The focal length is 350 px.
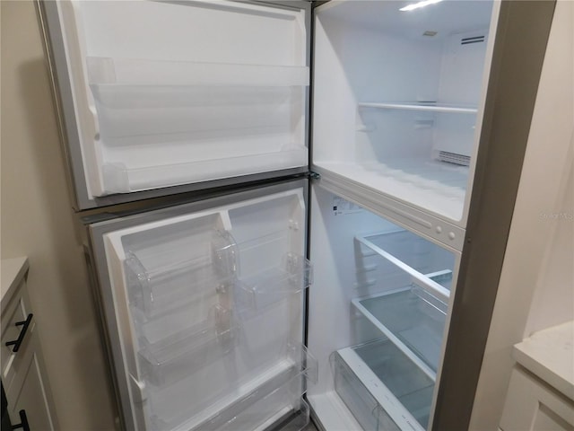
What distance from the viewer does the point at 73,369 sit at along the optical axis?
1.26 m

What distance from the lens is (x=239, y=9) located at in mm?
906

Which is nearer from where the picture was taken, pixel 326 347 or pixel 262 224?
pixel 262 224

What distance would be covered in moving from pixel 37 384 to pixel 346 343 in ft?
3.85

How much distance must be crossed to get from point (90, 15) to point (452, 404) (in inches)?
46.6

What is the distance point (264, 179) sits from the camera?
1053 mm

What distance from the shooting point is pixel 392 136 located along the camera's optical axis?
1382 millimetres

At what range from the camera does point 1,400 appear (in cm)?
83

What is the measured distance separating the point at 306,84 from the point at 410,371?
1.30m

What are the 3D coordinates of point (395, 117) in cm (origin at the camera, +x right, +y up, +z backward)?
(42, 38, -136)

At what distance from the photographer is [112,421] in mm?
1368

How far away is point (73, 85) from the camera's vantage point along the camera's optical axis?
2.31 ft

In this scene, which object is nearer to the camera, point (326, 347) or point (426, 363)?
point (426, 363)

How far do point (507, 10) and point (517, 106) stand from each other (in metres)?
0.16

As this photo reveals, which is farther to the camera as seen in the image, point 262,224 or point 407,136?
point 407,136

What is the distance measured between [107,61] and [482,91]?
0.72 metres

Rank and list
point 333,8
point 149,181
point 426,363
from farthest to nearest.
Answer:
point 426,363
point 333,8
point 149,181

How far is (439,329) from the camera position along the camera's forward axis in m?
1.45

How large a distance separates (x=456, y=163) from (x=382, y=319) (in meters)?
0.72

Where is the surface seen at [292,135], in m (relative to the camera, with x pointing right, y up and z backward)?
(0.02, 0.26, -1.12)

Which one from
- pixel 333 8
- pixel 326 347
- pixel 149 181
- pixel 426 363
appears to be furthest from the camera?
pixel 326 347

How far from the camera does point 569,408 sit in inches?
27.7

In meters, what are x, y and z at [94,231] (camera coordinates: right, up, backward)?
(-0.43, -0.04, -0.79)
